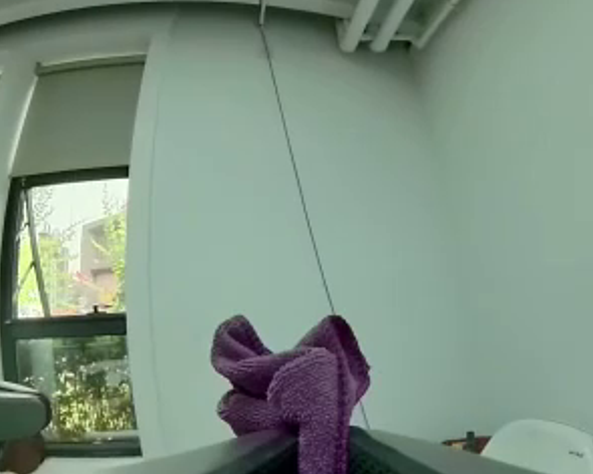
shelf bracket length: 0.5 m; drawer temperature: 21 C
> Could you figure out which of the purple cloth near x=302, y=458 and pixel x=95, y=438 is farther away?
Pixel x=95, y=438, by depth.
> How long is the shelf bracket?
0.5 m
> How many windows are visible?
There is one window.
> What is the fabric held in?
The gripper's dark jaws
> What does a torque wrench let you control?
How tightly a bolt is turned
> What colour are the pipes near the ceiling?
White
